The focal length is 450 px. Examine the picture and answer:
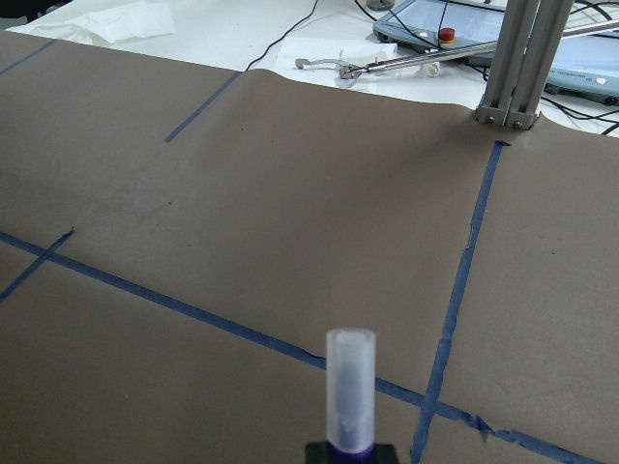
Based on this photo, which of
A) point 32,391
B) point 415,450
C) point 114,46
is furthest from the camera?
point 114,46

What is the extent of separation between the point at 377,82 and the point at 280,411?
0.679m

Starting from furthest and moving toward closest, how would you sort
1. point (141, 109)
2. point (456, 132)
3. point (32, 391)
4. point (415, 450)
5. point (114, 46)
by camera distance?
1. point (114, 46)
2. point (141, 109)
3. point (456, 132)
4. point (32, 391)
5. point (415, 450)

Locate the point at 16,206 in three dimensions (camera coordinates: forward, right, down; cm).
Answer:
(52.1, -34.3, -2.8)

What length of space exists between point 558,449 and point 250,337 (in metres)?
0.244

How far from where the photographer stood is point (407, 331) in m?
0.379

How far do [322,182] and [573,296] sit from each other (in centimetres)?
27.3

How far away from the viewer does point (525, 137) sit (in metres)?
0.543

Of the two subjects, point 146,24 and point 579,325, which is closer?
point 579,325

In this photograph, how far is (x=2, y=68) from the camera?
772 millimetres

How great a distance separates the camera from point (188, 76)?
70.5 centimetres

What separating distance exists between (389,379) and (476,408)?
6.6cm

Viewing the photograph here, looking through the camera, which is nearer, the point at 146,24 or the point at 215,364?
the point at 215,364

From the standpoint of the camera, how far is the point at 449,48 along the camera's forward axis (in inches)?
33.75

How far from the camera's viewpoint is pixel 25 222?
500mm

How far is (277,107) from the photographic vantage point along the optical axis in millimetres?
627

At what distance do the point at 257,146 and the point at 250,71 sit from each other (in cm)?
19.8

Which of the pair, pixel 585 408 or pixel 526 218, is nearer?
pixel 585 408

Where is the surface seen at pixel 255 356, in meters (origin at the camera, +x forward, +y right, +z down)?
(0.372, -0.046, 0.105)

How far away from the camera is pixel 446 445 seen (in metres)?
0.316

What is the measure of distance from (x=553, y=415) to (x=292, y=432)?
191 mm

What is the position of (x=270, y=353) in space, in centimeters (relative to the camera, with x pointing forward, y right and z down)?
(37.3, -3.4, 10.3)

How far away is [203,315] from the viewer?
0.402m
